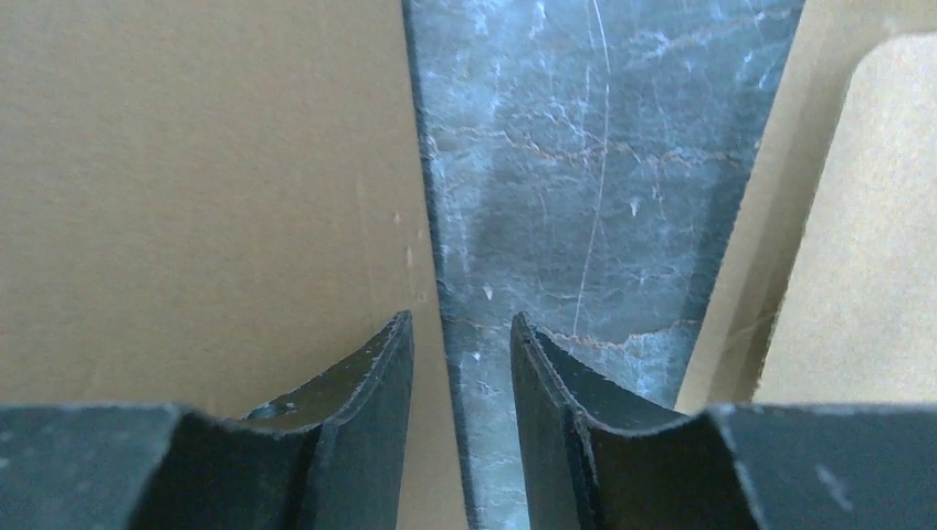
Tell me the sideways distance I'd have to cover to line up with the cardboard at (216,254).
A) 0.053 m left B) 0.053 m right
A
